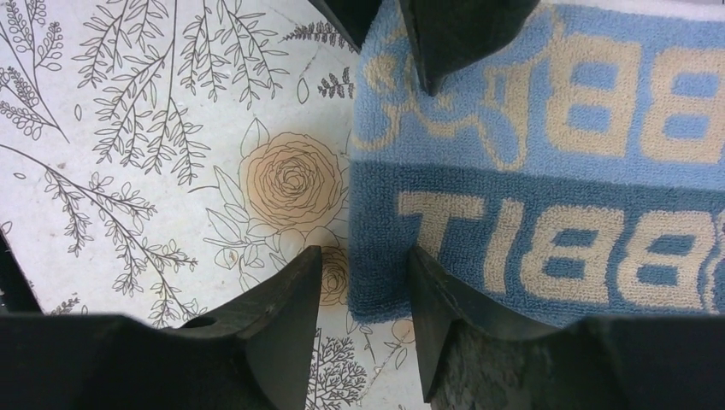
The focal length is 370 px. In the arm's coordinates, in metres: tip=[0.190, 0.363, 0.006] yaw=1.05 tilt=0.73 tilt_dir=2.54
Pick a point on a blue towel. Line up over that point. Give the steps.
Blue towel: at (545, 172)
Spot straight below the gripper: (363, 252)
Error right in the image: about 0.068 m
Error up in the image: about 0.033 m
Image right, in the arm's axes = (cos(yaw), sin(yaw)) = (cos(1.05), sin(1.05)) = (0.498, 0.867)
Image up, in the arm's axes = (-sin(yaw), cos(yaw)) = (-0.867, 0.498)
Move = error right * image right + error up * image up = 0.068 * (0.498, 0.867) + 0.033 * (-0.867, 0.498) = (0.005, 0.075) m
New position = tip + move = (0.190, 0.363) + (0.005, 0.075) = (0.195, 0.438) m
Length of the move = sqrt(0.005^2 + 0.075^2) = 0.075 m
Lined up already (within 0.02 m)? 0.075 >= 0.02, so no
